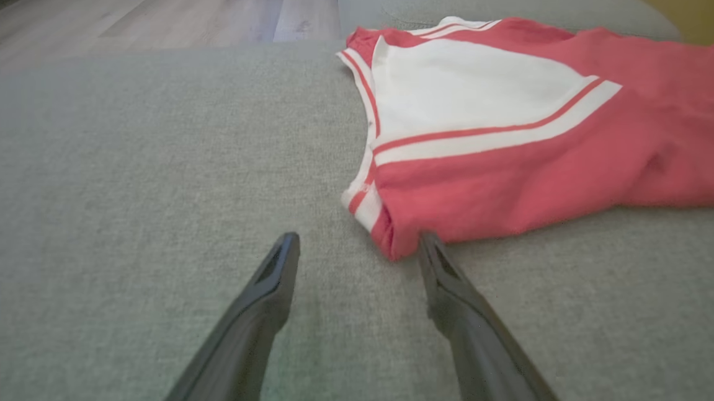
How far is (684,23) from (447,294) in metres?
0.799

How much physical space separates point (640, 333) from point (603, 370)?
0.022 m

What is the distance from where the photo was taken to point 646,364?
0.296 feet

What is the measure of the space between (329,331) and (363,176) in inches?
2.50

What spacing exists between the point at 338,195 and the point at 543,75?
13.9cm

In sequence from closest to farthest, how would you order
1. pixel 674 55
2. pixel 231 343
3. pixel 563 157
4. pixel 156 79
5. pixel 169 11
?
pixel 231 343, pixel 563 157, pixel 156 79, pixel 674 55, pixel 169 11

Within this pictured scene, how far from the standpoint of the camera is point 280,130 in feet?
0.540

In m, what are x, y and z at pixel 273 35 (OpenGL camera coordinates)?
(-0.333, 0.658, -1.228)

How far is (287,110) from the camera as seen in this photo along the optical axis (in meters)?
0.178

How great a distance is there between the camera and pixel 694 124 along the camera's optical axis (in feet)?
0.507

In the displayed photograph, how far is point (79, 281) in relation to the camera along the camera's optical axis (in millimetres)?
105

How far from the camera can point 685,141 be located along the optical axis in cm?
14.1

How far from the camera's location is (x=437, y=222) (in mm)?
108

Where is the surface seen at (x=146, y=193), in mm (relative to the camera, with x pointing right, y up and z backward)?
(-94, 3, -133)

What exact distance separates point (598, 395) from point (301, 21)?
5.133ft

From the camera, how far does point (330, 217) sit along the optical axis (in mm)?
125

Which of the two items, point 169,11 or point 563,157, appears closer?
point 563,157

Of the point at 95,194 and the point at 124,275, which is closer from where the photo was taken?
the point at 124,275

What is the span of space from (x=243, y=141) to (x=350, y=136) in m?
0.056

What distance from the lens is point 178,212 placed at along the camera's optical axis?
0.414 ft

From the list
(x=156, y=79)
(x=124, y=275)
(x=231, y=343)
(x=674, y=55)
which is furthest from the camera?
(x=674, y=55)

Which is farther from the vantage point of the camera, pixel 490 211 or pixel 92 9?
pixel 92 9

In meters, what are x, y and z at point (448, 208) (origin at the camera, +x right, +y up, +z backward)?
(0.033, -0.003, -0.111)
